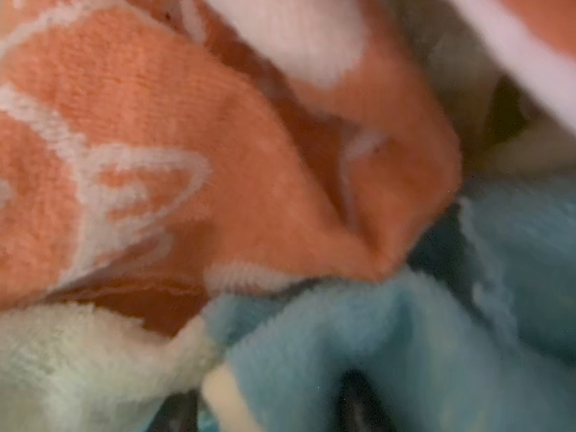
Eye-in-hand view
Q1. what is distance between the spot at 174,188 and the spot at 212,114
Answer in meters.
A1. 0.014 meters

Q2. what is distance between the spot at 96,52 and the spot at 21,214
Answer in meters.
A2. 0.030 meters

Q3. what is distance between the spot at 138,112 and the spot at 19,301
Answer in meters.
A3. 0.039 meters

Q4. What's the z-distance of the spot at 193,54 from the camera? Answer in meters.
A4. 0.076 meters

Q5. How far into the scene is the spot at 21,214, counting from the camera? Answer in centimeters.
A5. 7.6 centimeters

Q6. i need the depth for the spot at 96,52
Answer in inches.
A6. 2.9 inches

